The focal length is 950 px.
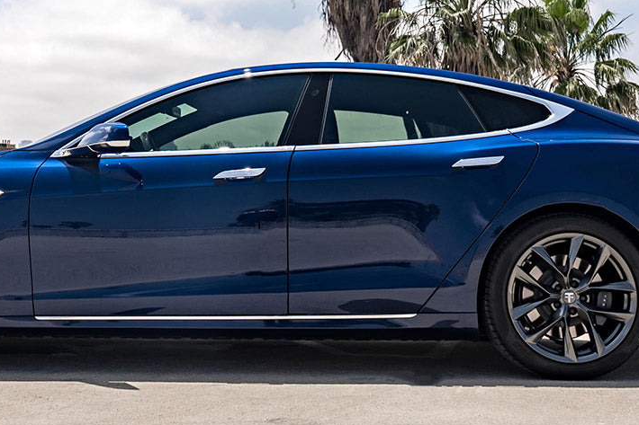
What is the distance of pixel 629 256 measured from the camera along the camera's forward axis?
4.50 meters

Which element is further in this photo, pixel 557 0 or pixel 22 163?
pixel 557 0

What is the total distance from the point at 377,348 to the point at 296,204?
1.39m

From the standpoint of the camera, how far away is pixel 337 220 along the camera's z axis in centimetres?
438

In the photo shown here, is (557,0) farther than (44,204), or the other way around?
(557,0)

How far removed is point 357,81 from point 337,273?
1002mm

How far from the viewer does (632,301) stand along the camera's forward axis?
4509mm

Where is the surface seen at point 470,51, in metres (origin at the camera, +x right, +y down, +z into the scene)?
(3.44, -3.70, 22.00)

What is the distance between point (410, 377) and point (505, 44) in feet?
62.5

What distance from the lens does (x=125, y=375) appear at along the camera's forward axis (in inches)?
177

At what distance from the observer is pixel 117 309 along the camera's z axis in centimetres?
438

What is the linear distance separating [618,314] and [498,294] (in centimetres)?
56

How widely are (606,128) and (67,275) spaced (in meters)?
2.69

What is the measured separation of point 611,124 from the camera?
4771 millimetres

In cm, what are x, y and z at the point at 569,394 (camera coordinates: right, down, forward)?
(108, 79, 425)

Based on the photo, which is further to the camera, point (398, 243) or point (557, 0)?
point (557, 0)

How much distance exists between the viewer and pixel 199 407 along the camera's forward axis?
150 inches

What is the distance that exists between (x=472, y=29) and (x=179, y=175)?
740 inches

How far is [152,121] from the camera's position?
4592mm

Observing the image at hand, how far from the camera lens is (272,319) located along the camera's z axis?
438 cm

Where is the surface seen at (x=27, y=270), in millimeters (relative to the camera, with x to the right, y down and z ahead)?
(-1379, 274, 4380)
